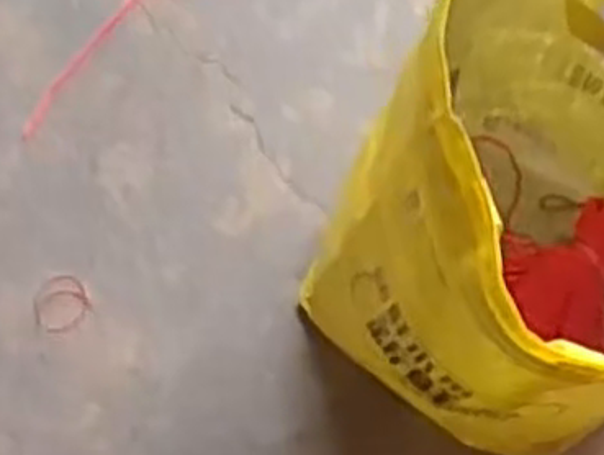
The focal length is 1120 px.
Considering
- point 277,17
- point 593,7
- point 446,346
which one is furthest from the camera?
point 277,17

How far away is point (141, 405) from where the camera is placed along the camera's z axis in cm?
74.7

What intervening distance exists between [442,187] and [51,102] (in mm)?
377

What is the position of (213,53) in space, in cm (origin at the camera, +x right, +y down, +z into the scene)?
(-6.7, -13.1, 84.7)

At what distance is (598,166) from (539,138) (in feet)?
0.150

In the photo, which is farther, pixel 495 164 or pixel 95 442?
pixel 495 164

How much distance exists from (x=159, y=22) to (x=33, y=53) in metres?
0.098

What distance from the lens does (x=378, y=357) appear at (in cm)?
67.7

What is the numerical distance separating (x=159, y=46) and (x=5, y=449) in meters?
0.318

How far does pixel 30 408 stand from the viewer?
738 mm

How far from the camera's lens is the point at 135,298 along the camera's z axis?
30.26 inches

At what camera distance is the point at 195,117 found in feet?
2.705

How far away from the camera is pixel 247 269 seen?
2.545ft

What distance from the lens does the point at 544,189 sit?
80.9 cm

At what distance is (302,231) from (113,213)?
0.134 m

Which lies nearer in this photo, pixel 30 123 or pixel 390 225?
pixel 390 225

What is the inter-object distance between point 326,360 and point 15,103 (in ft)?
0.970

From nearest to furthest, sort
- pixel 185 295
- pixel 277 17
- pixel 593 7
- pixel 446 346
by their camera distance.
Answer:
pixel 446 346 → pixel 593 7 → pixel 185 295 → pixel 277 17

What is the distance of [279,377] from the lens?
2.478 feet

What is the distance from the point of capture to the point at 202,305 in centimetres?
77.2

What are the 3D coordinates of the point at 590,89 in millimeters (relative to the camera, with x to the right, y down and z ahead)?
(191, -91, 751)

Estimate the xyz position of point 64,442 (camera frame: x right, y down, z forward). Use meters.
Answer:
(-0.157, 0.142, 0.732)

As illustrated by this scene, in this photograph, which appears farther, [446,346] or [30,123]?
[30,123]
